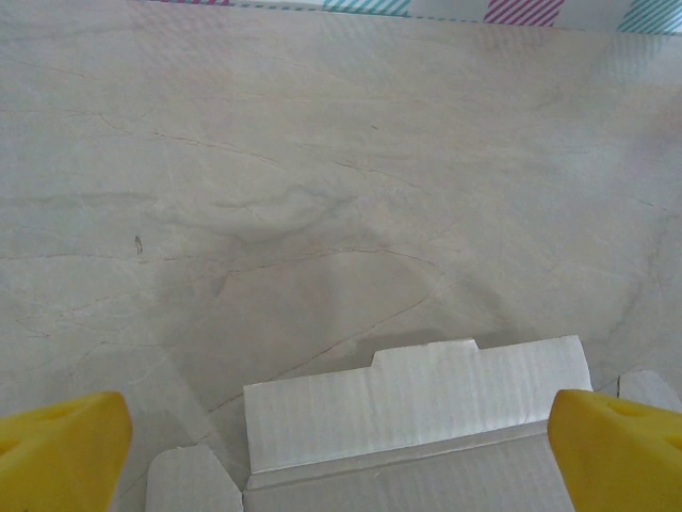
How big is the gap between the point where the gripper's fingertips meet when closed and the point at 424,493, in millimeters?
66

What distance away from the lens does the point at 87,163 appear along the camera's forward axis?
0.682 feet

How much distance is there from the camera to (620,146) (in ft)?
0.97

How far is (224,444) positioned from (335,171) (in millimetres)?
150

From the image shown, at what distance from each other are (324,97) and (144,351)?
201mm

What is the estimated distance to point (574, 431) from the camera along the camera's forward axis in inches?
3.34

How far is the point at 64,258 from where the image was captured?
171mm

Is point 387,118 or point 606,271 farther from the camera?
point 387,118

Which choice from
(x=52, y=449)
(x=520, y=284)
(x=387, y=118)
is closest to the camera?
(x=52, y=449)

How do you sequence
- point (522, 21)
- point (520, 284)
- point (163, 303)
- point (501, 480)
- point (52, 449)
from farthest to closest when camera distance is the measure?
point (522, 21)
point (520, 284)
point (163, 303)
point (501, 480)
point (52, 449)

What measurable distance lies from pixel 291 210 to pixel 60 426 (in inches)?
5.78

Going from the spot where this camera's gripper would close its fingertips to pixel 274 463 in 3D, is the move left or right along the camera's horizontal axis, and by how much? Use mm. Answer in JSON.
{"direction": "left", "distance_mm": 20}

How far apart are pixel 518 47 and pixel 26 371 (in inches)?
17.24

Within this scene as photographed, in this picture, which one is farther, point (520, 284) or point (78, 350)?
point (520, 284)

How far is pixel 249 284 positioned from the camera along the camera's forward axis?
0.18 meters

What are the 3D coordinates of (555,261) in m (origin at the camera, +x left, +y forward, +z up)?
(-0.113, 0.212, -0.002)

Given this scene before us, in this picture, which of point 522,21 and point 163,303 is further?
point 522,21

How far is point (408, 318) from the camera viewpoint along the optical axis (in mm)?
177

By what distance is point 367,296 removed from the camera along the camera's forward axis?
0.18 metres

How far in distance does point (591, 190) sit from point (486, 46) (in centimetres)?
19.3

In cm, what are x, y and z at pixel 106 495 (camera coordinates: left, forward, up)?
(4.8, 8.6, -5.0)

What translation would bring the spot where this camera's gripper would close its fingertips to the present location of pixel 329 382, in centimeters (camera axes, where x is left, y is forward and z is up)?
(0.2, 4.6, -0.6)

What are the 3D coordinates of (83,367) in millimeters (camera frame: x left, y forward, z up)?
(88, 145, -38)

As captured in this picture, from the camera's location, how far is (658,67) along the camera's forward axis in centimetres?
40.4

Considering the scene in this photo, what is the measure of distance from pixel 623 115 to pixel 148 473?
0.39 meters

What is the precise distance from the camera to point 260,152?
0.23m

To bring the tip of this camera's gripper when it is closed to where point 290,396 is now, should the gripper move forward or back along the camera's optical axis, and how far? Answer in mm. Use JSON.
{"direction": "forward", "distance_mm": 44}
